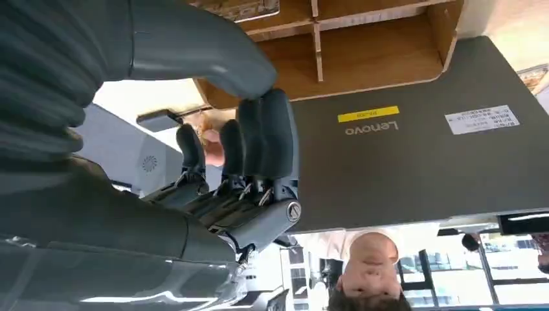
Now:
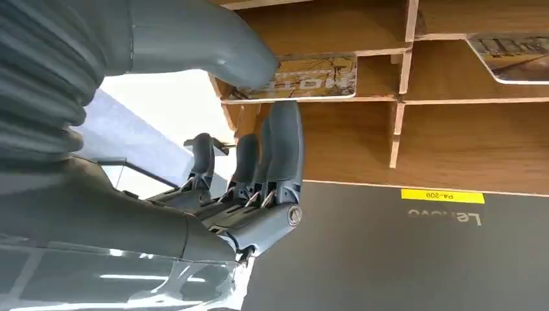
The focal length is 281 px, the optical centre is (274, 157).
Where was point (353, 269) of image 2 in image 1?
[309, 182]
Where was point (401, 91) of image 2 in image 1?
[314, 14]
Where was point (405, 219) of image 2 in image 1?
[343, 137]
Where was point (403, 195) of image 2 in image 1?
[340, 120]
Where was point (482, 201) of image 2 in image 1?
[397, 111]
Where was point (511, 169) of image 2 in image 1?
[401, 67]
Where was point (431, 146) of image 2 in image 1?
[346, 61]
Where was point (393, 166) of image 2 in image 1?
[321, 79]
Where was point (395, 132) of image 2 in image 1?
[317, 50]
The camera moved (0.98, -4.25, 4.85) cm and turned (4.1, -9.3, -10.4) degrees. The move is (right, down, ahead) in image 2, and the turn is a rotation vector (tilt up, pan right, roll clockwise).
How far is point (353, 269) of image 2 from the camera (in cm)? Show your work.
Same point in image 1: (309, 182)
Lens distortion: small
With the camera's turn undone = (309, 182) rotated by (-4.1, 9.3, 10.4) degrees = (350, 214)
Parallax in y = 214 - 269 = -55 px
Pixels from centre = 214 - 157 = 57 px
Depth = (focal length * move down - pixels from centre * move ahead) / parallax = (281 * (-4.25) - 57 * 4.85) / (-55) = (-1194.25 - 276.45) / (-55) = -1470.7 / (-55) = 26.7 cm
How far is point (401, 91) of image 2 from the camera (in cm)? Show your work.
Same point in image 1: (314, 14)
Lens distortion: small
With the camera's turn undone = (314, 14) rotated by (-4.1, 9.3, 10.4) degrees = (384, 46)
Parallax in y = 46 - 91 = -45 px
Pixels from centre = 46 - 157 = -111 px
Depth = (focal length * move down - pixels from centre * move ahead) / parallax = (281 * (-4.25) - (-111) * 4.85) / (-45) = (-1194.25 - (-538.35)) / (-45) = -655.9 / (-45) = 14.6 cm
